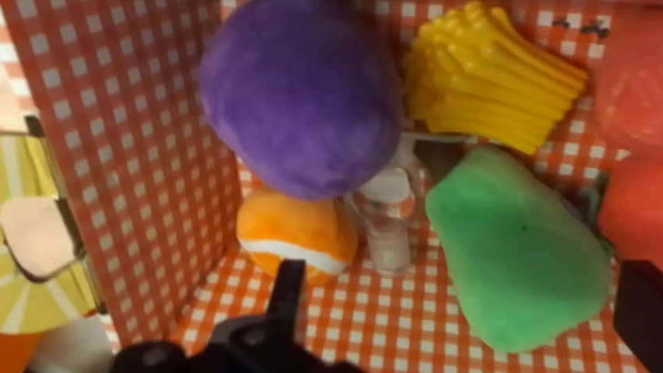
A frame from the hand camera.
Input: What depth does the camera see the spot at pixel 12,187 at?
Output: About 18.2 cm
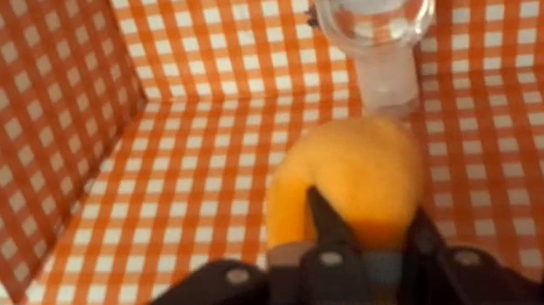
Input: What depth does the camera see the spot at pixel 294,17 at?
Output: About 24.2 cm
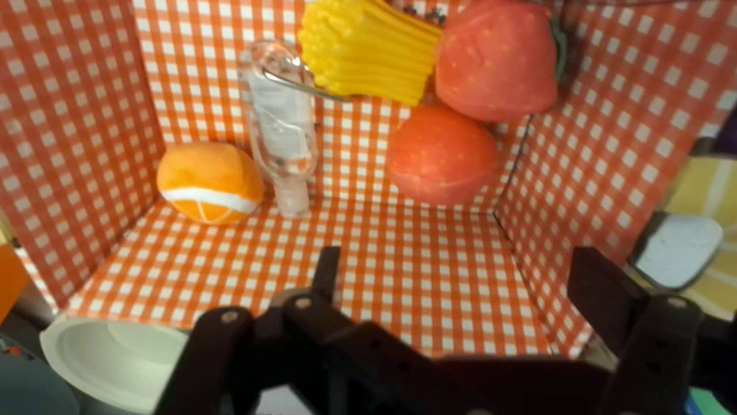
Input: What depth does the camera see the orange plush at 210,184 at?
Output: About 22.3 cm
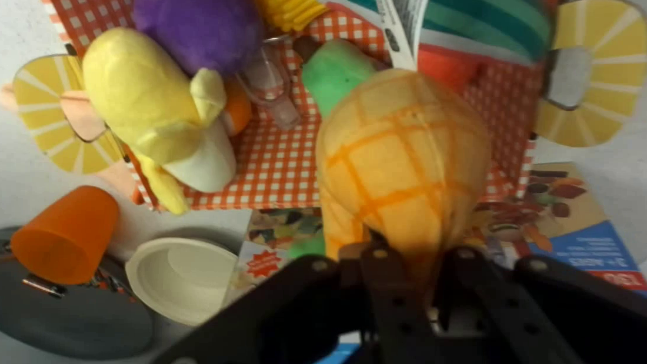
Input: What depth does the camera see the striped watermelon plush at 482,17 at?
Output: About 19.2 cm
